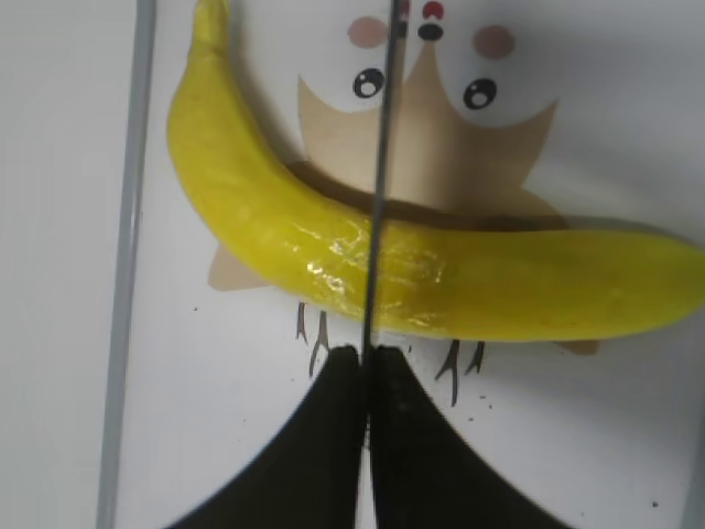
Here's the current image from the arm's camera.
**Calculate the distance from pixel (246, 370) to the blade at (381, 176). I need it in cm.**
8.9 centimetres.

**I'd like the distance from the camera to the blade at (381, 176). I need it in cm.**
18.4 centimetres.

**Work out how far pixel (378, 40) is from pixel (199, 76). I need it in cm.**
6.0 centimetres.

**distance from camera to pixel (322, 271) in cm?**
16.1 centimetres.

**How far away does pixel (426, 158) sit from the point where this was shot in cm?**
18.0 centimetres.

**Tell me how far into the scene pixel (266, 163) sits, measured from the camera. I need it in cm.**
16.7 centimetres.

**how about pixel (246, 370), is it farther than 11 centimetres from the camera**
Yes.

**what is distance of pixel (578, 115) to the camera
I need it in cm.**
17.2 centimetres.

